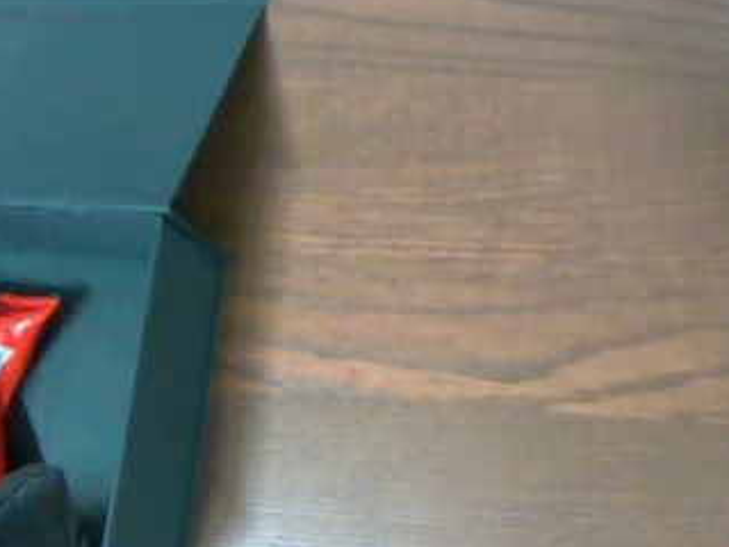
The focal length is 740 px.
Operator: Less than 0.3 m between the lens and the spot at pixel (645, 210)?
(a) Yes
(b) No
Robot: (b) No
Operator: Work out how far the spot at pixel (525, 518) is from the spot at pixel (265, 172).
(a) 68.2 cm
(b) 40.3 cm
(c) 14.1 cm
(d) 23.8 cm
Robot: (d) 23.8 cm
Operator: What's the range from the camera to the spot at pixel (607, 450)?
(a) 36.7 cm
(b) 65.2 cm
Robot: (a) 36.7 cm
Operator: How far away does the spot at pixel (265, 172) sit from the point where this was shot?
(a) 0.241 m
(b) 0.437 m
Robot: (b) 0.437 m
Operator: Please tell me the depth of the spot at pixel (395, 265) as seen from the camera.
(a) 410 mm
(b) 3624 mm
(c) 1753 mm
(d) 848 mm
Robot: (a) 410 mm
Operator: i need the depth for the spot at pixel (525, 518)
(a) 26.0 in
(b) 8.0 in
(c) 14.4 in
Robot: (c) 14.4 in
